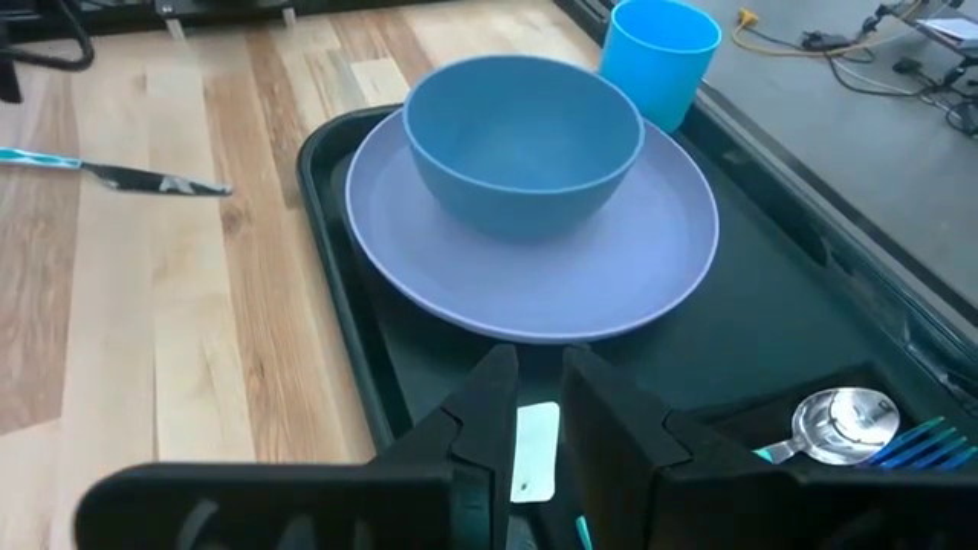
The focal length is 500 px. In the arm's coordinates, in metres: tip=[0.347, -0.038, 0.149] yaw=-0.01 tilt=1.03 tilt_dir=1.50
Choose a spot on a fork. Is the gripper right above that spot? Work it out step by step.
Fork: at (932, 445)
Spot straight below the gripper: (477, 527)
Offset right in the picture ≈ 0.255 m
Offset up in the picture ≈ 0.046 m
Picture right, in the arm's axes = (cos(yaw), sin(yaw)) = (cos(-0.01), sin(-0.01)) = (1.000, -0.010)
Picture up, in the arm's axes = (-sin(yaw), cos(yaw)) = (0.010, 1.000)
Move = offset right × picture right + offset up × picture up = 0.255 × (1.000, -0.010) + 0.046 × (0.010, 1.000) = (0.255, 0.043) m
Goal = tip + move = (0.347, -0.038) + (0.255, 0.043) = (0.602, 0.005) m
Distance to move = √(0.255² + 0.043²) = 0.259 m
Lined up (within 0.02 m)? 0.259 ≥ 0.02, so no
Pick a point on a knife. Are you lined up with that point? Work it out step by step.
Knife: at (130, 181)
Spot straight below the gripper: (477, 527)
Offset right in the picture ≈ -0.259 m
Offset up in the picture ≈ 0.224 m
Picture right, in the arm's axes = (cos(yaw), sin(yaw)) = (cos(-0.01), sin(-0.01)) = (1.000, -0.010)
Picture up, in the arm's axes = (-sin(yaw), cos(yaw)) = (0.010, 1.000)
Move = offset right × picture right + offset up × picture up = -0.259 × (1.000, -0.010) + 0.224 × (0.010, 1.000) = (-0.257, 0.227) m
Goal = tip + move = (0.347, -0.038) + (-0.257, 0.227) = (0.090, 0.189) m
Distance to move = √((-0.257)² + 0.227²) = 0.343 m
Lined up (within 0.02 m)? 0.343 ≥ 0.02, so no
